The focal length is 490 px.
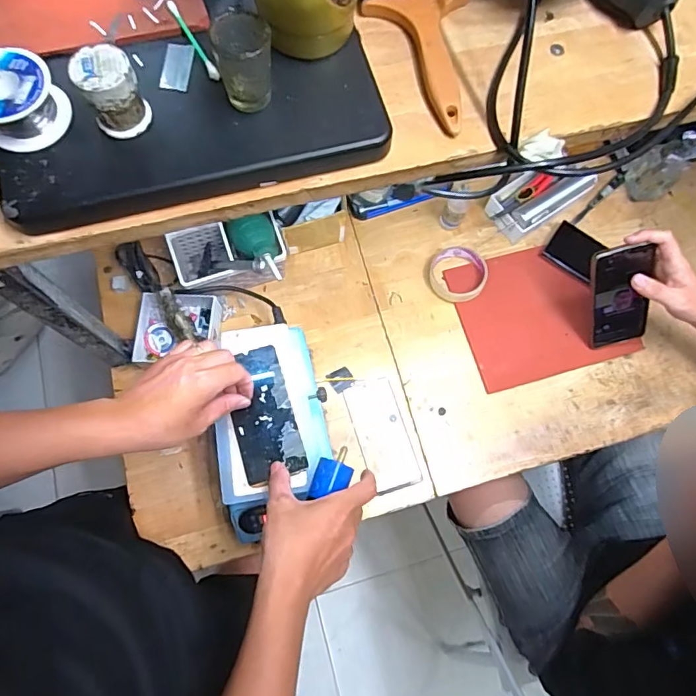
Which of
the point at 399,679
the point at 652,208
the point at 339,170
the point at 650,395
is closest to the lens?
the point at 339,170

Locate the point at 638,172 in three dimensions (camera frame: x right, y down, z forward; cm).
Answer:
(45.6, -27.7, 77.2)

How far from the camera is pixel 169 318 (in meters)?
0.688

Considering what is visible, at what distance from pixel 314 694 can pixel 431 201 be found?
120.0cm

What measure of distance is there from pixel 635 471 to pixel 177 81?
2.790ft

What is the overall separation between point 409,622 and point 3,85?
4.345ft

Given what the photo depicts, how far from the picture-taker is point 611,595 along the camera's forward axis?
24.46 inches

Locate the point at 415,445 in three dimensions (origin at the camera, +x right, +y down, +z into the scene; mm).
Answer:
(95, 137, 689)

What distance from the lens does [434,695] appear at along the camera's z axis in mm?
1201

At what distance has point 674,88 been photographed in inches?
14.50

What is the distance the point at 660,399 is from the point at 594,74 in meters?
0.501

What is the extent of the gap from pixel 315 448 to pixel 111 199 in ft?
1.121

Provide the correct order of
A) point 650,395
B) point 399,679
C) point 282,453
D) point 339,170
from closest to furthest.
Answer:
point 339,170 < point 282,453 < point 650,395 < point 399,679

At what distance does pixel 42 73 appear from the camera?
1.004 feet

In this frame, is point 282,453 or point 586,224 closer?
point 282,453

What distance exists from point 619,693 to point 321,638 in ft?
2.877

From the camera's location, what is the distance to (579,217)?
0.794m

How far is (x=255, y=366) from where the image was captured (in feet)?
1.895

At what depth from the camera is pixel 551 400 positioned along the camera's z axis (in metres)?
0.706

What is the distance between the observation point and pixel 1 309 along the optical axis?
1350mm

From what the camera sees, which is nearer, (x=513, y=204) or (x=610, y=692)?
(x=610, y=692)

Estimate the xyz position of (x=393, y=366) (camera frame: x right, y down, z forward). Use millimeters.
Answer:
(66, 28, 721)

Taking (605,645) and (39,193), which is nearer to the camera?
(39,193)
